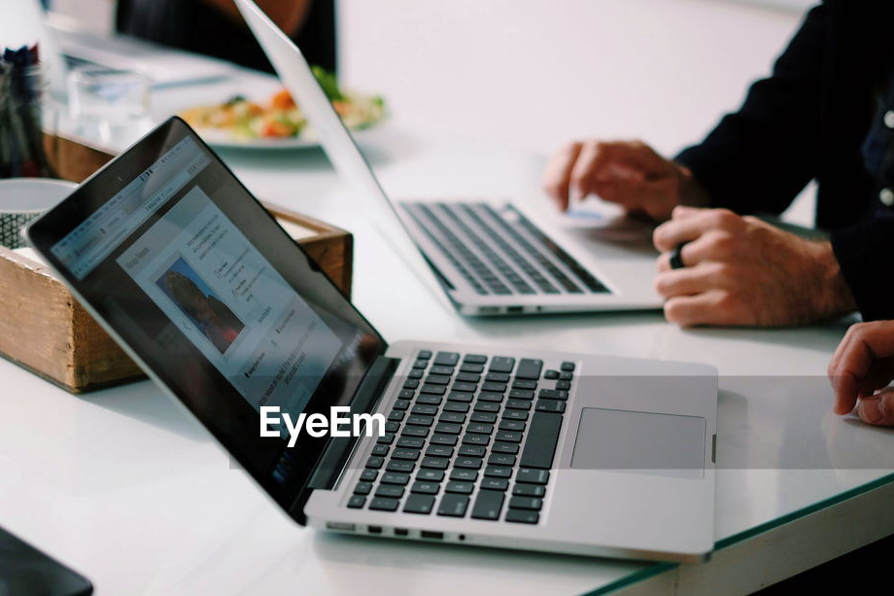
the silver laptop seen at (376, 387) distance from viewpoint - 110.0 centimeters
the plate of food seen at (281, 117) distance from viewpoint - 171.2 centimeters
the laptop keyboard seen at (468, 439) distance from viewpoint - 103.7 centimeters
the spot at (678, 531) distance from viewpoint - 96.9 centimeters
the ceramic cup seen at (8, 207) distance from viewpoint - 126.8 centimeters
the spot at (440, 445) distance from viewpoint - 102.7 centimeters
